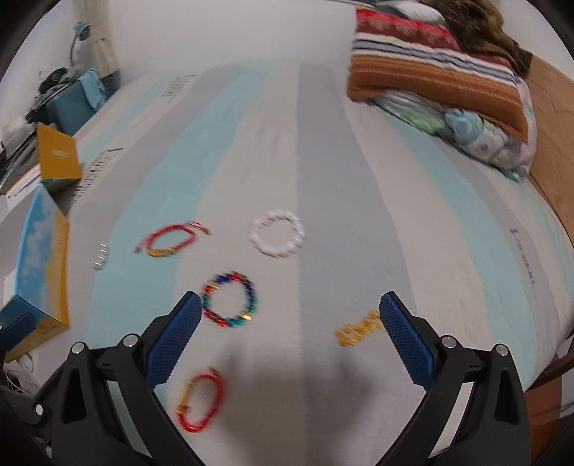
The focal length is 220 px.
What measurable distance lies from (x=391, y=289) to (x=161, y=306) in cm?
28.2

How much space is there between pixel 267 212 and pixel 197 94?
67.3 cm

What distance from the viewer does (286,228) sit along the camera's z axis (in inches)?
11.75

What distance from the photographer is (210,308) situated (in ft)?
0.735

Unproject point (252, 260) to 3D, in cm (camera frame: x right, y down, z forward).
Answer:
(-4.9, 3.3, 26.6)

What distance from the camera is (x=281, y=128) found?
49.1cm

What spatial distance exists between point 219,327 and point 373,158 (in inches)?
16.88

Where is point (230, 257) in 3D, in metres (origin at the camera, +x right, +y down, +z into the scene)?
(-0.077, 0.029, 0.266)

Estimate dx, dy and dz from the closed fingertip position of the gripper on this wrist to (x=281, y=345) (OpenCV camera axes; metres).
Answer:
(-0.014, 0.080, 0.081)

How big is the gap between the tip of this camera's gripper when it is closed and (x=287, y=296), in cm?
11.9

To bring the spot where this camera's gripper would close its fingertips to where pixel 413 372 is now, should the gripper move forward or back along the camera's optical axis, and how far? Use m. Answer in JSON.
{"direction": "back", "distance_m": 0.063}

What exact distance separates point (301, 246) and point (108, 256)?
29.2 centimetres

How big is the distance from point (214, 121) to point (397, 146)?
1.578ft

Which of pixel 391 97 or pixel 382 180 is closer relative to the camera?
pixel 382 180

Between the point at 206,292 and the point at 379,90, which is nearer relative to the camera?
the point at 206,292

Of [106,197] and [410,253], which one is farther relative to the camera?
[106,197]

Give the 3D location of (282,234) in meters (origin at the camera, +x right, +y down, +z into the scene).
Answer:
(-0.015, 0.001, 0.291)

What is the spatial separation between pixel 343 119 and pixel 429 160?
0.261 metres

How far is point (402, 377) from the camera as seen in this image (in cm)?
18.8

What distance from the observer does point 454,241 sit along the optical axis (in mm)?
307

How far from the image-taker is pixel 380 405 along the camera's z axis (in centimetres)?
17.0

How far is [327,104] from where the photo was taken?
2.025ft

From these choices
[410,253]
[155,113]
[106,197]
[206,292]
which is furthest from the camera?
[155,113]

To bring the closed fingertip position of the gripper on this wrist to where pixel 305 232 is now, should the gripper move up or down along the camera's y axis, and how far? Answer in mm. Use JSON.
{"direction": "up", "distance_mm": 39}

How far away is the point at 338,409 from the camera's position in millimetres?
170

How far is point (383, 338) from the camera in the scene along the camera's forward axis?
218 millimetres

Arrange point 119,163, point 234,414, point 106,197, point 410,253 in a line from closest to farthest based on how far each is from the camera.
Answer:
point 234,414 → point 410,253 → point 106,197 → point 119,163
